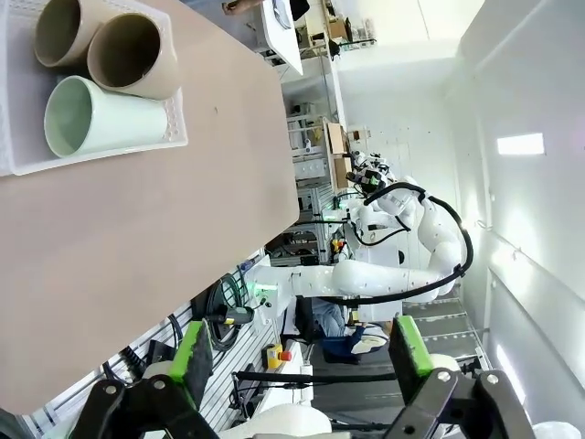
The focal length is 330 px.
- From the viewpoint of this shot, is the mint cup at pixel (101, 113) under 0.2 metres away? Answer yes or no.
- No.
- Which is more close to camera, the spot at (233, 229) or the spot at (455, 322)?
- The spot at (233, 229).
- Distance of the mint cup at pixel (101, 113) relative to the spot at (455, 322)?
- 4.99 metres.
